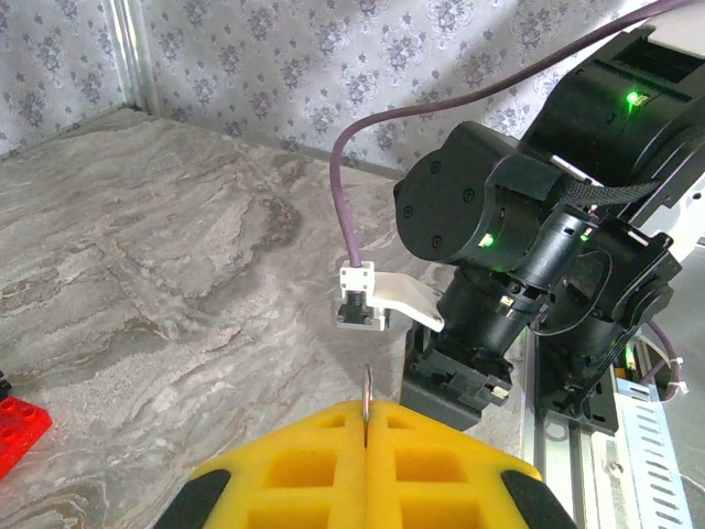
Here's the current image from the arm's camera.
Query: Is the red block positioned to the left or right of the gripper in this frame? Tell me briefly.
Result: Left, that's it.
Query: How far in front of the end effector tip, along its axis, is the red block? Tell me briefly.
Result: Still 15.5 cm.
